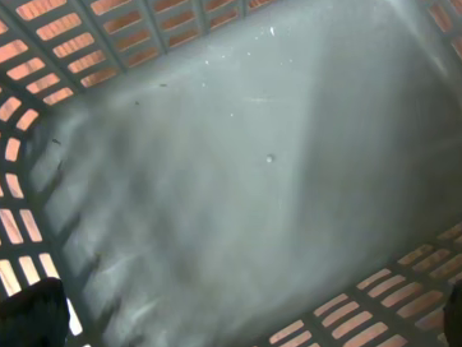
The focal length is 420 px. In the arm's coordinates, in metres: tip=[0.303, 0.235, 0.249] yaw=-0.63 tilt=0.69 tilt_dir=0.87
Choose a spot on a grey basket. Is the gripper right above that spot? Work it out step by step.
Grey basket: at (264, 167)
Going straight down, the gripper lands at: (233, 267)
Gap right in the image ~ 0.024 m
Gap up in the image ~ 0.078 m
Image right, in the arm's axes = (cos(yaw), sin(yaw)) = (cos(-0.63), sin(-0.63)) = (0.808, -0.589)
Image up, in the arm's axes = (-sin(yaw), cos(yaw)) = (0.589, 0.808)
Move = gap right * image right + gap up * image up = 0.024 * (0.808, -0.589) + 0.078 * (0.589, 0.808) = (0.065, 0.049) m
Target = tip + move = (0.303, 0.235) + (0.065, 0.049) = (0.368, 0.284) m
Length of the move = sqrt(0.065**2 + 0.049**2) = 0.081 m
Lined up (within 0.02 m)? 0.081 >= 0.02, so no
